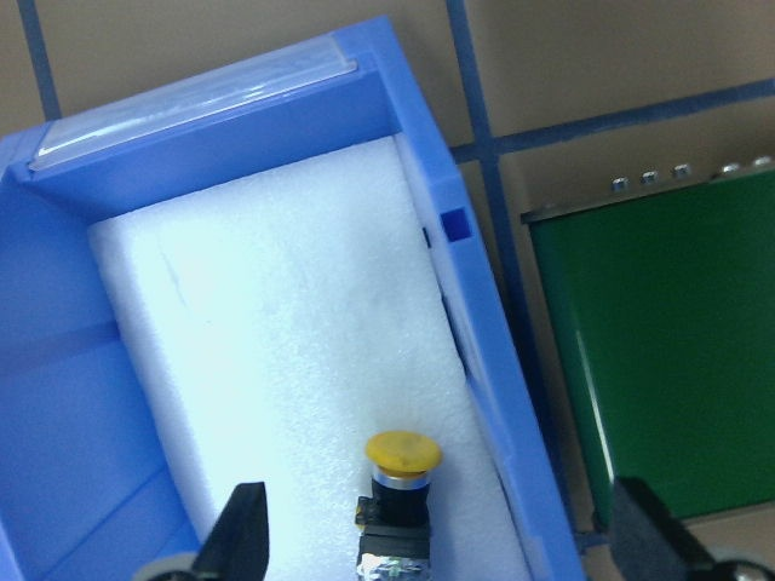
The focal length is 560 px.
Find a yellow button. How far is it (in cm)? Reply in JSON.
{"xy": [405, 453], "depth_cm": 27.2}
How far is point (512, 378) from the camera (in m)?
0.19
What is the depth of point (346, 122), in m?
0.28
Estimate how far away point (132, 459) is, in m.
0.28
